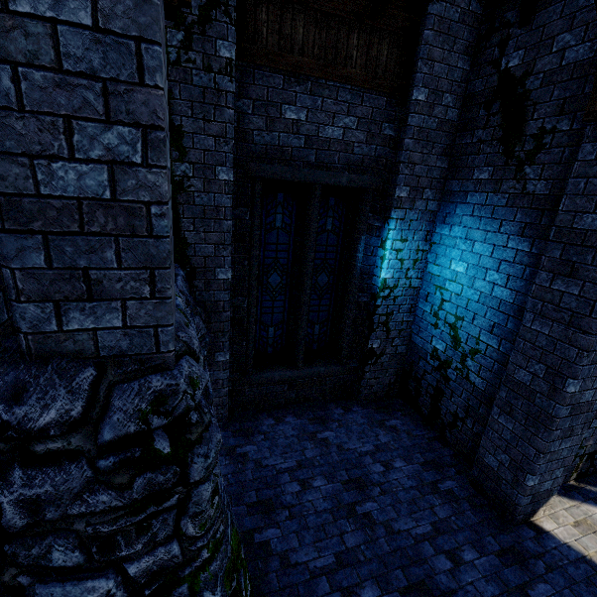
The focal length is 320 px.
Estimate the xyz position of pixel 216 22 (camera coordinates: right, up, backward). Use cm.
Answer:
(-102, 345, -397)

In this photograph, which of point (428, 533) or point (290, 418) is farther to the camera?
point (290, 418)

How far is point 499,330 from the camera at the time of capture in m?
5.01

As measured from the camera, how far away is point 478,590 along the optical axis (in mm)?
3768

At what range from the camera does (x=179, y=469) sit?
81.7 inches

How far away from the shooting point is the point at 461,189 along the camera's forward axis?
18.4ft

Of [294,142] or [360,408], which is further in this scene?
[360,408]

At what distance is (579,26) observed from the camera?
12.9 ft

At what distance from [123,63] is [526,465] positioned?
593cm

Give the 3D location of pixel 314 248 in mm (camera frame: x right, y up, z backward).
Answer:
(286, 886, -5635)

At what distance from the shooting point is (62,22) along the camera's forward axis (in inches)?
55.2

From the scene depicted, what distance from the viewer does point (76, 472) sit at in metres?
1.83

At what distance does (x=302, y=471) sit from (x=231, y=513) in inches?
93.4

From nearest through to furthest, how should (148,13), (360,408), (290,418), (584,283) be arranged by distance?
(148,13), (584,283), (290,418), (360,408)

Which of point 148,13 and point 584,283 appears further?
point 584,283

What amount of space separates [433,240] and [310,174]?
2.83 metres

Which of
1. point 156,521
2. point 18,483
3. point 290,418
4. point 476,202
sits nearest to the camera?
point 18,483

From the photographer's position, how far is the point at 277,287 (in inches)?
241

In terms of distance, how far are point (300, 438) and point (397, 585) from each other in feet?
8.18

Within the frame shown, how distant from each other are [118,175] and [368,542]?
4.96m

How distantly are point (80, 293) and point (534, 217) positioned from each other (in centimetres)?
538

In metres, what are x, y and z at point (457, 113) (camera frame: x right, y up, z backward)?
(2.71, 3.15, -5.47)

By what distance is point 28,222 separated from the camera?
1.59 meters
